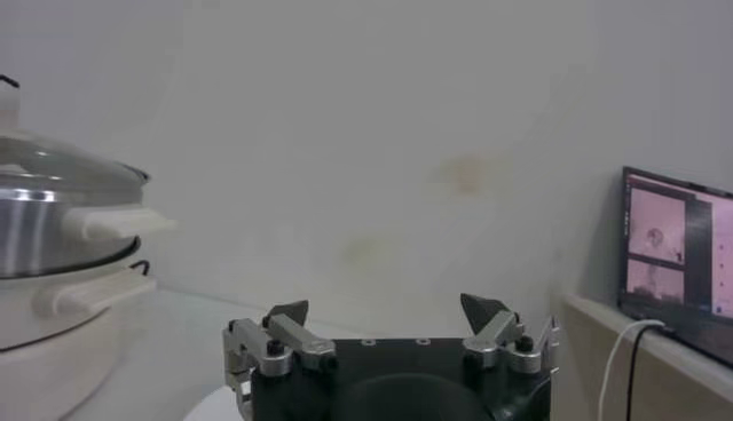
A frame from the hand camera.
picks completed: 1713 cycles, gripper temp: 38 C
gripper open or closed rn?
The gripper is open.
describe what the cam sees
A black and silver gripper faces a stained white wall, with a stacked pot with a glass lid and white handles on the left and a lit screen on a ledge on the right.
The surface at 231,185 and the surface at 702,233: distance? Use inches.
33.5 inches.
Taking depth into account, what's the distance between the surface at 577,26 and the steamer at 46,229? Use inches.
32.0 inches.
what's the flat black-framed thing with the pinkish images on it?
A monitor screen
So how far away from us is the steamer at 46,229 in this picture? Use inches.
10.5 inches.
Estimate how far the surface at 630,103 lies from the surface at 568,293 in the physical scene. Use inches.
14.6 inches.
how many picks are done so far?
1713 cycles have been completed.
